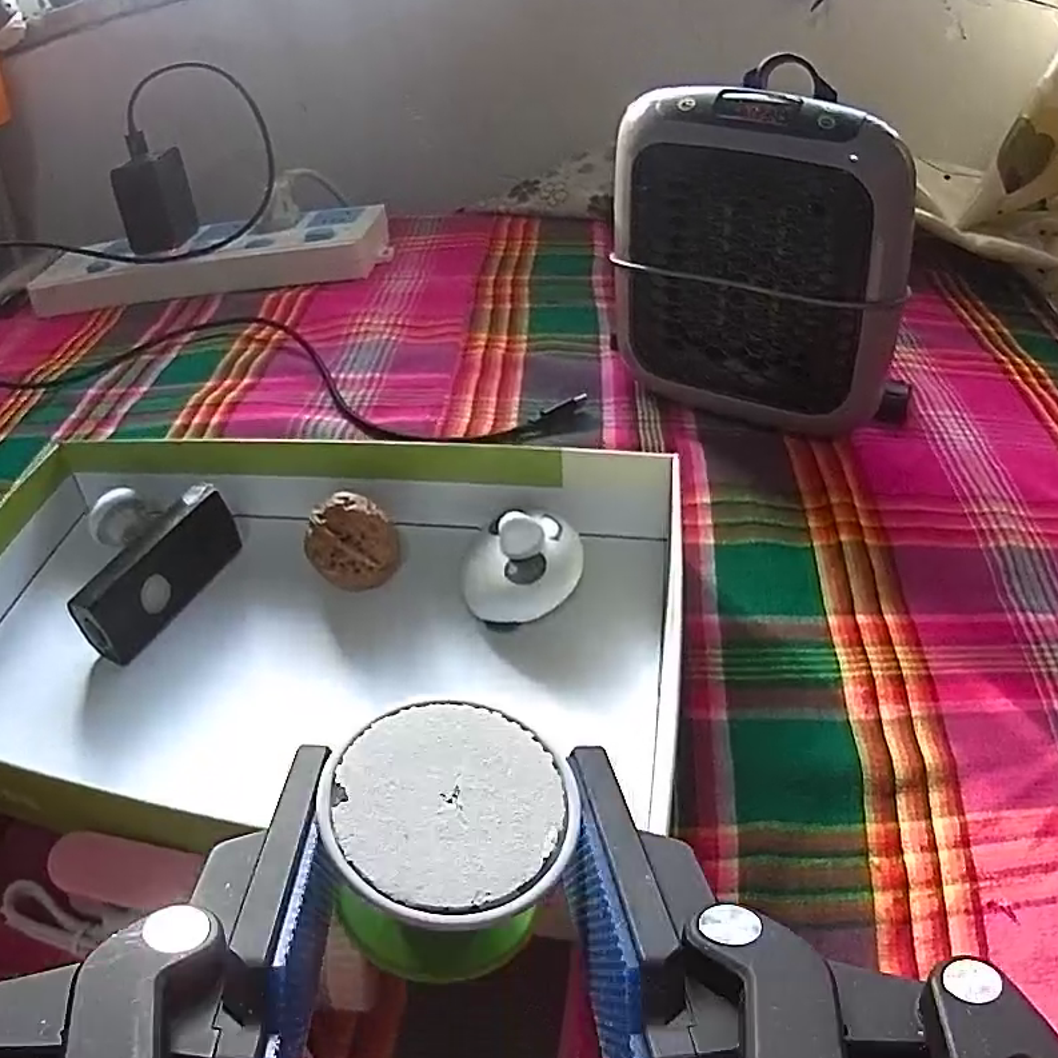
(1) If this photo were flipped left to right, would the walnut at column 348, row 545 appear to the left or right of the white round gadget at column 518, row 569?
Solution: right
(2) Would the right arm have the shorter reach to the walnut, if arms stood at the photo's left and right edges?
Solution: no
